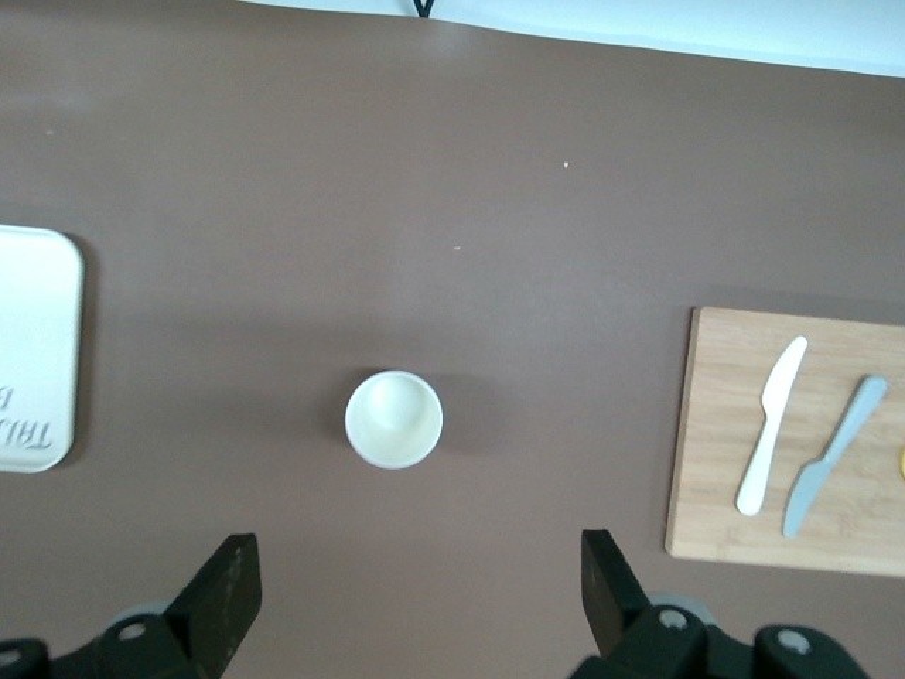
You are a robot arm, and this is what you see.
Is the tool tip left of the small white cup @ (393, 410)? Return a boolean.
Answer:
False
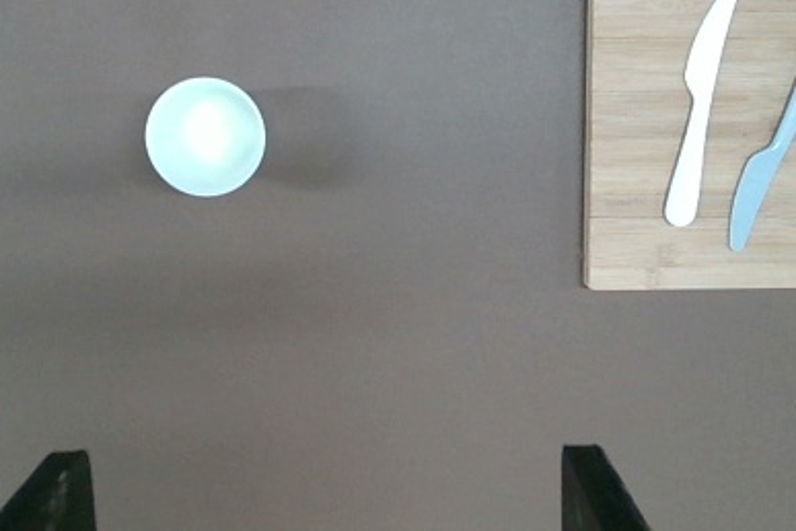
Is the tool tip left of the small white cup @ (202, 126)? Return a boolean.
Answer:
False
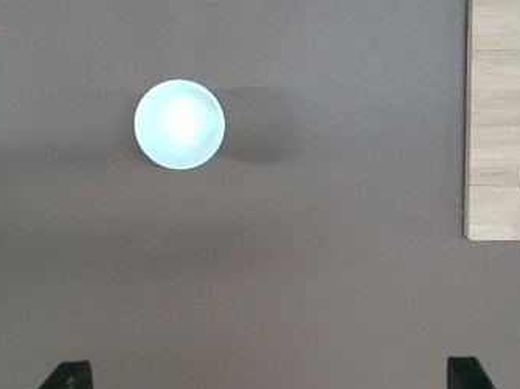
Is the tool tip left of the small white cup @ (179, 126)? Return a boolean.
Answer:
False
